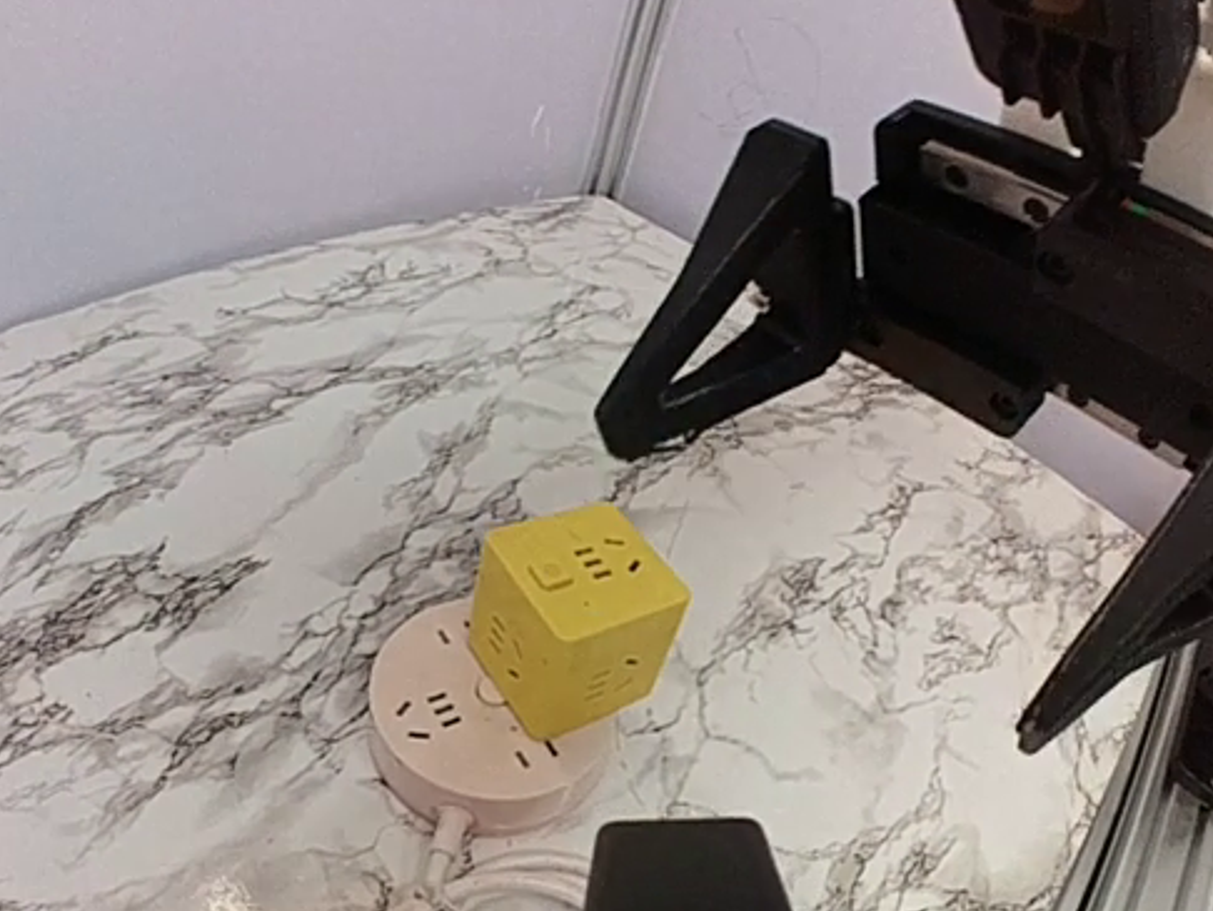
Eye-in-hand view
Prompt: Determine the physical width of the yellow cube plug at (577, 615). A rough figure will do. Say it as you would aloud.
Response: eighty-four millimetres

